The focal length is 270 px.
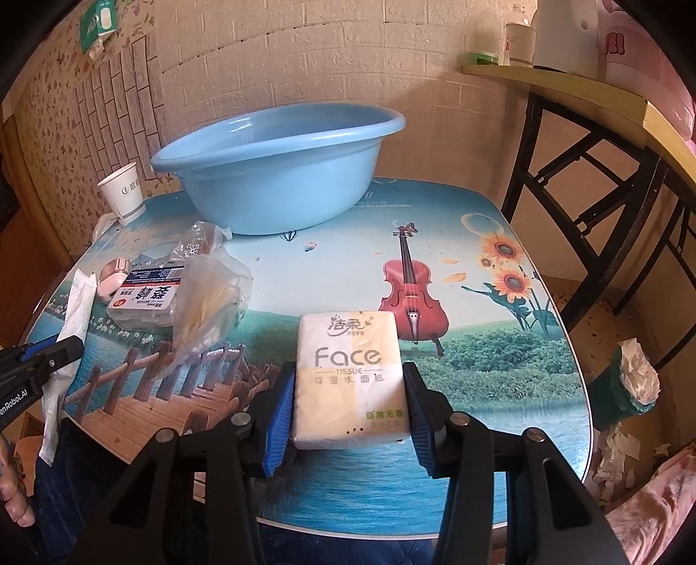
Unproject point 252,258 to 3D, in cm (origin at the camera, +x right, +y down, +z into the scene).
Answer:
(-8.0, -3.3, 21.1)

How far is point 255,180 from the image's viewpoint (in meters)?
0.167

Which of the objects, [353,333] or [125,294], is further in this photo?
[125,294]

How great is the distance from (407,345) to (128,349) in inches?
7.94

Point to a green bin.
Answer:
(627, 386)

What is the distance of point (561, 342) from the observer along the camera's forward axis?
5.76 inches

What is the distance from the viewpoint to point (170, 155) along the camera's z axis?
0.201 metres

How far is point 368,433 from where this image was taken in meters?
0.091

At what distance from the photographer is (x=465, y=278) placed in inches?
7.51

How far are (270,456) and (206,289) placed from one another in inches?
4.13

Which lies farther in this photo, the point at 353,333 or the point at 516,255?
the point at 516,255

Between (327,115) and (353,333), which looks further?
(327,115)

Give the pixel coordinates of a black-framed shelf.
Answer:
(650, 181)

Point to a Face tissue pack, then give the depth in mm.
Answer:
[348,373], 108 mm

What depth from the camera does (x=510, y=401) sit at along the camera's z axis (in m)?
0.123

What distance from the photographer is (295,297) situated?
0.180 metres

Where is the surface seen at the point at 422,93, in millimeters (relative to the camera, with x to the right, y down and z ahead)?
(187, -519, 507)

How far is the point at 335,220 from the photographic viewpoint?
0.248 m

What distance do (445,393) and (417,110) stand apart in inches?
27.16

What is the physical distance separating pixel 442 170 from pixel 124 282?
2.498 feet
